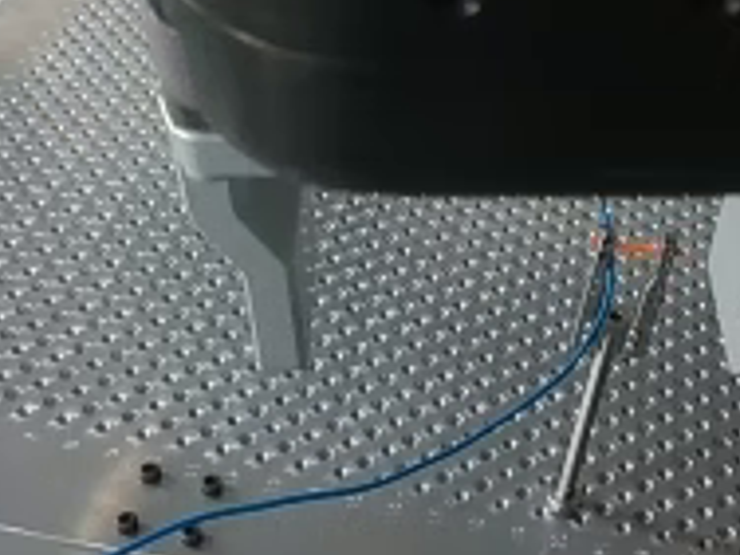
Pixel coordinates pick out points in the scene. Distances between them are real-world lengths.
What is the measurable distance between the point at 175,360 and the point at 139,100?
0.836 feet

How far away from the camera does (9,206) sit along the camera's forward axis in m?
0.724

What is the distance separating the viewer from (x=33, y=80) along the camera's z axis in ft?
2.731

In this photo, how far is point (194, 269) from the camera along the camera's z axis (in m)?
0.694

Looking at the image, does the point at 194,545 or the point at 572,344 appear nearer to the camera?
the point at 194,545

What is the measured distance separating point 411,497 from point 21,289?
0.828ft

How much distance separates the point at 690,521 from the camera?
0.578 meters

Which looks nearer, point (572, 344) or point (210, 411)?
point (210, 411)

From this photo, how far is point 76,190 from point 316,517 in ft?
0.943

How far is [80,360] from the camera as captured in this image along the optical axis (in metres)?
0.631

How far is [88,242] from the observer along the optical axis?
0.705m

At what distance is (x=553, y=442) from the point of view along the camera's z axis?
2.006 ft

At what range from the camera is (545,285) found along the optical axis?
0.708 m

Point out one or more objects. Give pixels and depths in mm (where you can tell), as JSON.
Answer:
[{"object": "blue cable", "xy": [375, 482]}, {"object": "thin post", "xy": [592, 403], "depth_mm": 535}]

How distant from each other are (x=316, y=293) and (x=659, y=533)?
0.235 meters

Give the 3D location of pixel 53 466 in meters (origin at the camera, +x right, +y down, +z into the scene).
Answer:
(-0.150, 0.090, 0.576)

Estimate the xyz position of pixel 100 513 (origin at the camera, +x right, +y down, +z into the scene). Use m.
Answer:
(-0.124, 0.109, 0.556)

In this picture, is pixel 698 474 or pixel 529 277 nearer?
pixel 698 474
